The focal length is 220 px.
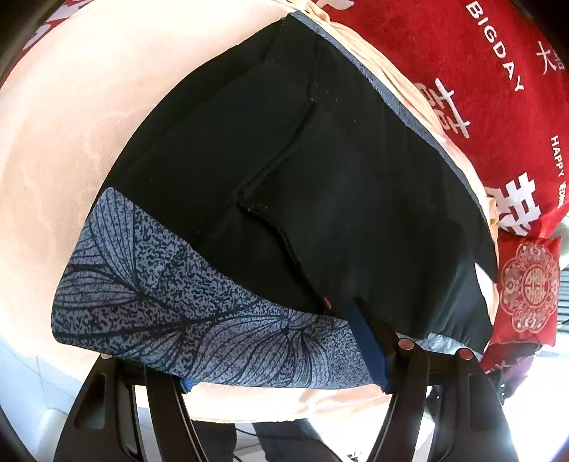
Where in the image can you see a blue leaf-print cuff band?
(185,305)

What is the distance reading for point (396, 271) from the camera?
7.13 inches

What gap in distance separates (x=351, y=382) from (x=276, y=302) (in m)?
0.077

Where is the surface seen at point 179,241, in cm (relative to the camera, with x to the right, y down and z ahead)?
(-5.2, 0.0, 9.8)

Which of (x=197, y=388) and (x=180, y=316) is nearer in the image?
(x=180, y=316)

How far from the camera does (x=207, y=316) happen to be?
0.093 m

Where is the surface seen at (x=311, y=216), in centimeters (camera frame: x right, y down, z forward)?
(1.5, -1.5, 13.1)

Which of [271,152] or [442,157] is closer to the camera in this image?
[271,152]

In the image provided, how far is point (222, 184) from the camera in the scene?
0.107m

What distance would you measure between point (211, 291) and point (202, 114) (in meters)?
0.097

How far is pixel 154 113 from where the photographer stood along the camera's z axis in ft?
0.307

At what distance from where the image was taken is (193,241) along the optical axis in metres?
0.101

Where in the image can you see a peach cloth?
(71, 124)

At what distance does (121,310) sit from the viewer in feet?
0.227

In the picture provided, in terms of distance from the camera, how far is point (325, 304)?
137 mm

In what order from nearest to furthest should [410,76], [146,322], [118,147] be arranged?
[146,322]
[118,147]
[410,76]

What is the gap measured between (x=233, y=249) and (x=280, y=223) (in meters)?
0.029

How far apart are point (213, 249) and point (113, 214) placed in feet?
0.177

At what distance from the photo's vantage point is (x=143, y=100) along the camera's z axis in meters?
0.106

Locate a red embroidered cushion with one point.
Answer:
[526, 288]
